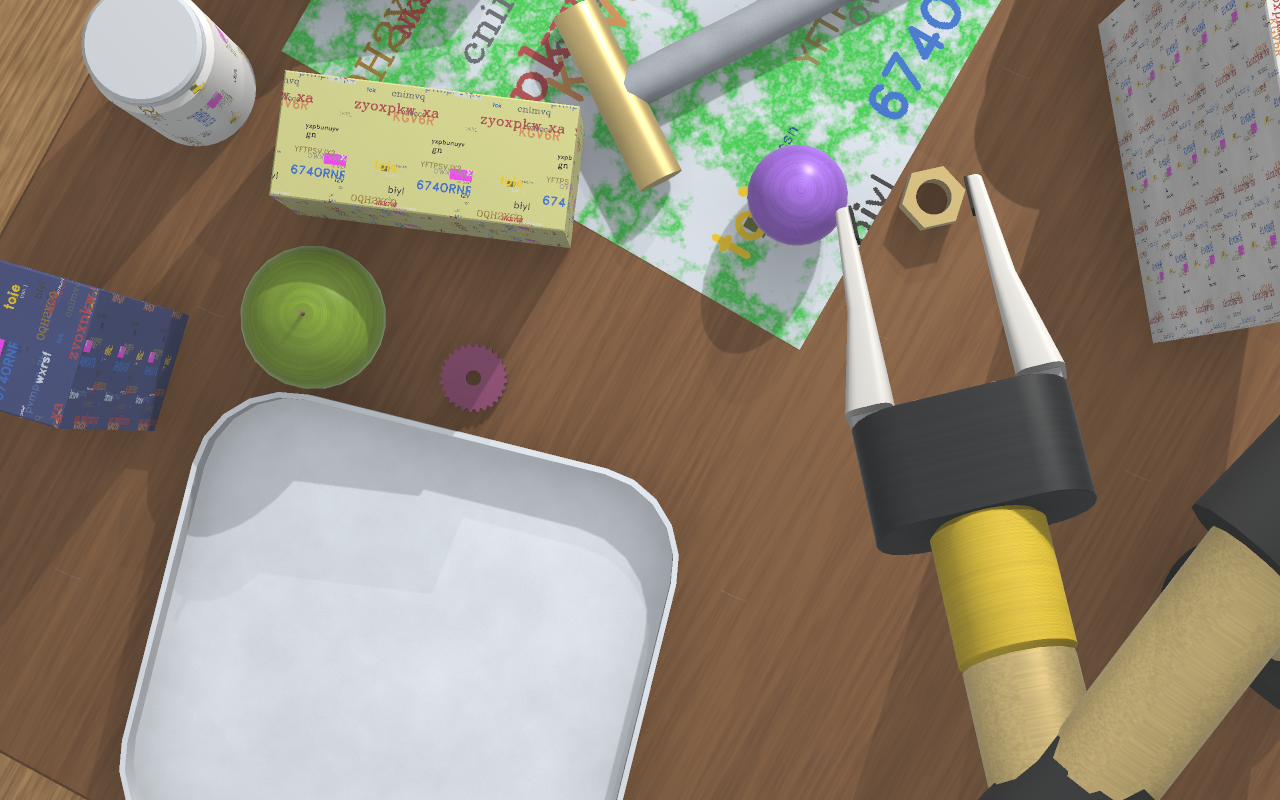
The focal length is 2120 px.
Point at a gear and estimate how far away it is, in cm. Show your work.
Position in the image: (463, 368)
Opposite edges: (473, 347), (473, 409)
Size in pixels = 409 − 347 = 62 px
Physical size ≈ 3.6 cm
Depth = focal length × physical size ÷ size in pixels = 2120 × 3.6 ÷ 62 = 123.1 cm
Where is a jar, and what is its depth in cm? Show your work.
Position in the image: (169, 68)
Opposite edges: (124, 109), (212, 21)
Size in pixels = √((212 − 124)² + (109 − 21)²) = 124 px
Physical size ≈ 6.5 cm
Depth = focal length × physical size ÷ size in pixels = 2120 × 6.5 ÷ 124 = 111.1 cm
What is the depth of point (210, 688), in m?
1.221
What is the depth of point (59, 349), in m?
1.024
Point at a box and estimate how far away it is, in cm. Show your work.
Position in the image: (82, 353)
Opposite edges: (53, 426), (95, 287)
Size in pixels = √((95 − 53)² + (426 − 287)²) = 145 px
Physical size ≈ 7.0 cm
Depth = focal length × physical size ÷ size in pixels = 2120 × 7.0 ÷ 145 = 102.3 cm
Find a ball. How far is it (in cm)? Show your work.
Position in the image: (796, 194)
Opposite edges: (774, 239), (819, 150)
Size in pixels = √((819 − 774)² + (239 − 150)²) = 100 px
Physical size ≈ 5.5 cm
Depth = focal length × physical size ÷ size in pixels = 2120 × 5.5 ÷ 100 = 116.6 cm
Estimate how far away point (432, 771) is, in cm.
122.0
